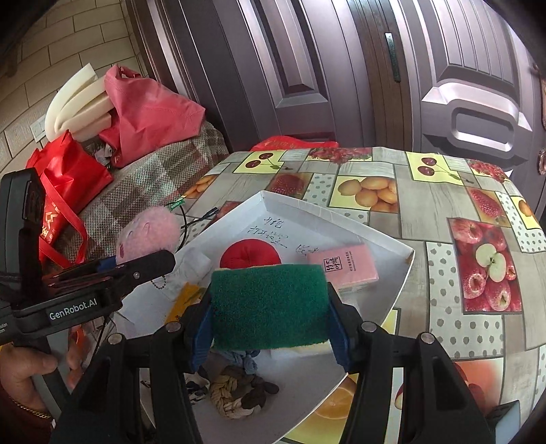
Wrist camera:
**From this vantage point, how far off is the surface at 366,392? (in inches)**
~1.7 in

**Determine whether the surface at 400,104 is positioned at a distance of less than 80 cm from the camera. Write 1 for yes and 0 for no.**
1

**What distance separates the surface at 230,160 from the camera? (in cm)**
~57.6 cm

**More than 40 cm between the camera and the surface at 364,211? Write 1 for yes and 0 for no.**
0

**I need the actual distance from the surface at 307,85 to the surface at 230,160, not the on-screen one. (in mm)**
~398 mm

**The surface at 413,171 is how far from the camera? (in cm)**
~34.5 cm

